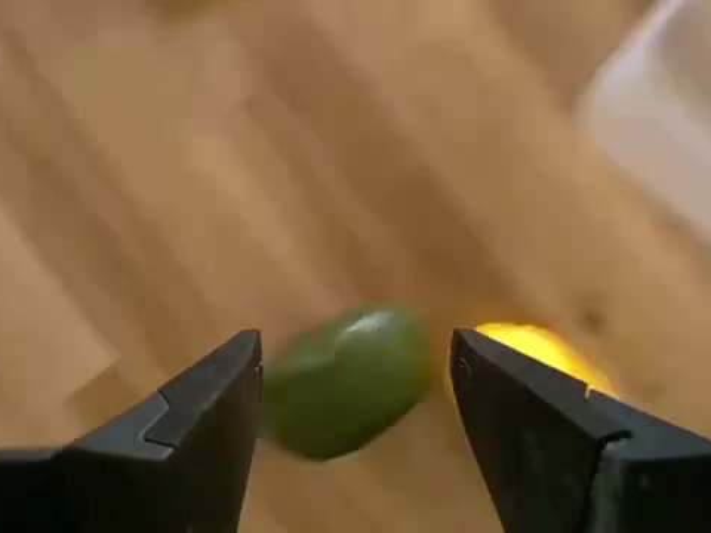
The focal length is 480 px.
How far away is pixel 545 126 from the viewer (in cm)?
20.5

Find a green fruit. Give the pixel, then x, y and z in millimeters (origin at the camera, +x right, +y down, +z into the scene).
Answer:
[348,376], at (-3, 38, 167)

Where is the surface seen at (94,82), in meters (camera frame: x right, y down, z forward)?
(-0.118, -0.083, 0.208)

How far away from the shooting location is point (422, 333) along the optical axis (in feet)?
0.615

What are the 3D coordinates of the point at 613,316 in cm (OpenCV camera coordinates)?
(10.7, 2.1, 20.8)

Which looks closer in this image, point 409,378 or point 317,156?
point 409,378

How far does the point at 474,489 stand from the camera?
0.695ft

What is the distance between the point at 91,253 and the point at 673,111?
0.255 meters

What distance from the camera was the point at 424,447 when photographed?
0.212 metres

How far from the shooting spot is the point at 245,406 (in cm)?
8.5

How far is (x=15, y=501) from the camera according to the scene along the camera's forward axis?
0.110 ft

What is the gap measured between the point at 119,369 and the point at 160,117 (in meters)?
0.116

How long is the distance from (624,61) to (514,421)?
0.594 ft

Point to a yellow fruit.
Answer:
[533,353]

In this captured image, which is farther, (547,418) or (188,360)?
(188,360)

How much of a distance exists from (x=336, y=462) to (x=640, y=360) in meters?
0.135

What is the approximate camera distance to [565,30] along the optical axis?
0.203 m

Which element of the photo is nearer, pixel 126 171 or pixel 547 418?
pixel 547 418

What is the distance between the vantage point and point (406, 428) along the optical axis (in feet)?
0.694
